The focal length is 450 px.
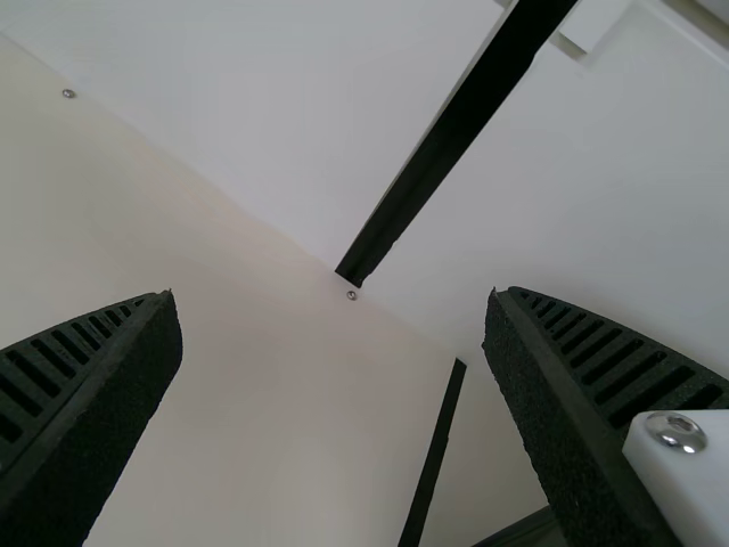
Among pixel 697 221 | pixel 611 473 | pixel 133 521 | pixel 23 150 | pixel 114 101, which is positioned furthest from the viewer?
pixel 114 101

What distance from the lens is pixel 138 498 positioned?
33.1 cm

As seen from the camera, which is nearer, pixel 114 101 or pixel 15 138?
pixel 15 138

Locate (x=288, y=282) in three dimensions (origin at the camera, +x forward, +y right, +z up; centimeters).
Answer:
(53.3, -9.1, -1.1)

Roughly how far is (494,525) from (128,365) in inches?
18.94

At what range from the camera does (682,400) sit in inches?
2.71

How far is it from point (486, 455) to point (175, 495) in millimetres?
335

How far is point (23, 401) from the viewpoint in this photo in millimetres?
74

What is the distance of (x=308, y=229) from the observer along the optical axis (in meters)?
0.563

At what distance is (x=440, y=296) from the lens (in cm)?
54.7

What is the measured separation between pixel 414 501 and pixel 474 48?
1.386 ft

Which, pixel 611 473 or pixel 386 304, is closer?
pixel 611 473

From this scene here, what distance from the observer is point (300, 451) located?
1.349 feet

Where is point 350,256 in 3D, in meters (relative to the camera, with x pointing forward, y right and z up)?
(0.562, -0.019, 0.020)

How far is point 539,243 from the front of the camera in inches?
18.21

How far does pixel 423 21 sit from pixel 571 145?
0.558 feet

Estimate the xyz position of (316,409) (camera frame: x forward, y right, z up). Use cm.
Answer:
(44.6, -4.9, -13.6)

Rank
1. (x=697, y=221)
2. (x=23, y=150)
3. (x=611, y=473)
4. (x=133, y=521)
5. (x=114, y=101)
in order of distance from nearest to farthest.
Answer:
(x=611, y=473)
(x=133, y=521)
(x=697, y=221)
(x=23, y=150)
(x=114, y=101)

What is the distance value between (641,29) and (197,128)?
459 millimetres

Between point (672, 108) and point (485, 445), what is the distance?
0.387 m

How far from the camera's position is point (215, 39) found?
46.8cm

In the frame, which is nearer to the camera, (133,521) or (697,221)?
(133,521)

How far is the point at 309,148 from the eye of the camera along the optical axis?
1.638 feet
